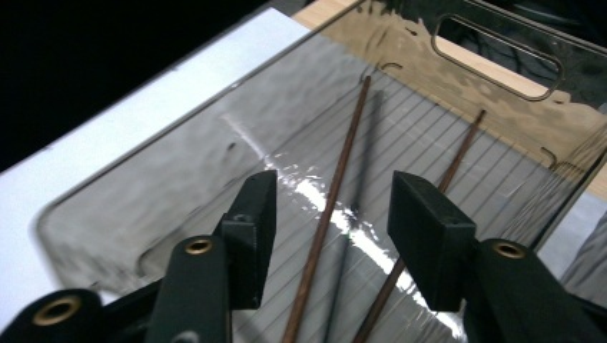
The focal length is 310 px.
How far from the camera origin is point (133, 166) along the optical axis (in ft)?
0.511

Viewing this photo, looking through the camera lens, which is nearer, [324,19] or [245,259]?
[245,259]

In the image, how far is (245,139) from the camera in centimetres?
20.4

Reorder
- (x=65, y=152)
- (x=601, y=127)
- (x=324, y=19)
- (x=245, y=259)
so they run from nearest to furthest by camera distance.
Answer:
(x=245, y=259), (x=601, y=127), (x=65, y=152), (x=324, y=19)

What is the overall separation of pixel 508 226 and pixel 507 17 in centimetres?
12.5

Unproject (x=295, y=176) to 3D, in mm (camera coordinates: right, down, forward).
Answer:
(-5, 4, 220)

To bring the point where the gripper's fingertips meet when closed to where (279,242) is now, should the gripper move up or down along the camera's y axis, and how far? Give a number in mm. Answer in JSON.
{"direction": "down", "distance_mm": 38}

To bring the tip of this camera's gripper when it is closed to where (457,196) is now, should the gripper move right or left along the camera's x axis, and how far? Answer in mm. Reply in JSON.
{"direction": "right", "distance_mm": 92}

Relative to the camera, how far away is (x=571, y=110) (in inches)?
7.34

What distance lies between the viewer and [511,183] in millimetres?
204

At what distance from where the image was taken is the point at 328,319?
17.3 cm

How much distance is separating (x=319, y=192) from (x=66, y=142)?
0.714 feet

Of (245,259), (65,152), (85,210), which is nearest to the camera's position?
(245,259)

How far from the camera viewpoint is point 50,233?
135 millimetres

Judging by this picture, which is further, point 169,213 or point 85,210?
point 169,213

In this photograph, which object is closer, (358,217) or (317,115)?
(358,217)

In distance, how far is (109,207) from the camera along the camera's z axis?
0.161m

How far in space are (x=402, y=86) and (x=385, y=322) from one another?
179 mm

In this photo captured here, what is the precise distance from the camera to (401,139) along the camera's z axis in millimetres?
228

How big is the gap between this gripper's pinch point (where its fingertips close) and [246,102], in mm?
97

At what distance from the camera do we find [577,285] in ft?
0.507

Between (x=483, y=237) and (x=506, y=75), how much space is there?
0.130 metres

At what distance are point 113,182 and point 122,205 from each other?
0.018 m

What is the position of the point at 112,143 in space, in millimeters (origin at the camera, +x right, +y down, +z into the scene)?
(-156, -23, 253)

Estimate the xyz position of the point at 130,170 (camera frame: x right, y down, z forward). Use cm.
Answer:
(-8.7, 0.0, 15.6)

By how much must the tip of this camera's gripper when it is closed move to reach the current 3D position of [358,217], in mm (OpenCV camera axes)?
(27, 23, 89)

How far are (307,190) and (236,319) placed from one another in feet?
0.295
